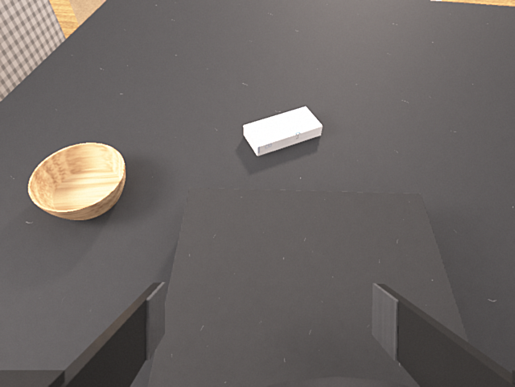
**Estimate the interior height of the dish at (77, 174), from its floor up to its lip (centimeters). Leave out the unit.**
2.1

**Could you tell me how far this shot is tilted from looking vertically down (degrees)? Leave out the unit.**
39

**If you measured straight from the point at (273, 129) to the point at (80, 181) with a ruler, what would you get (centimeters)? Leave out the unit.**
17.0

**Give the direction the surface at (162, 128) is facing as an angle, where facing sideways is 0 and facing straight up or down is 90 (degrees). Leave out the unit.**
90

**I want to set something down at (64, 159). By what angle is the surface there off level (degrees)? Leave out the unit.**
73

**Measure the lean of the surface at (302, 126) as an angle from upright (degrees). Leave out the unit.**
89

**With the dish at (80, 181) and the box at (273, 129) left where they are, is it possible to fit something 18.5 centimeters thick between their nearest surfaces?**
no

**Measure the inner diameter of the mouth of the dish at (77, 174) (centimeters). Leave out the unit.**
6.8

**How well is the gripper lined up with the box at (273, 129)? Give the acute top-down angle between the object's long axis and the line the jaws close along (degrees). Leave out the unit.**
24

